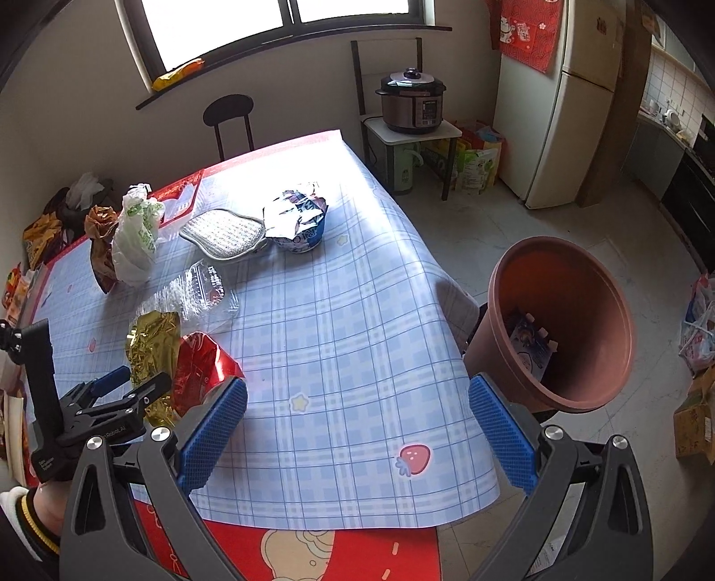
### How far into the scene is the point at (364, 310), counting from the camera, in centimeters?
about 26.6 centimeters

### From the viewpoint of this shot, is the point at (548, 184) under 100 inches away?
yep

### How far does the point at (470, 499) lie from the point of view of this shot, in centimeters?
about 15.2 centimeters

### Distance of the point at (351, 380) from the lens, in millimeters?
about 239 millimeters

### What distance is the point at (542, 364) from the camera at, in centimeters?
about 41.1 centimeters

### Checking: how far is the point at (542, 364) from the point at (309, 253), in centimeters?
about 44.4 centimeters

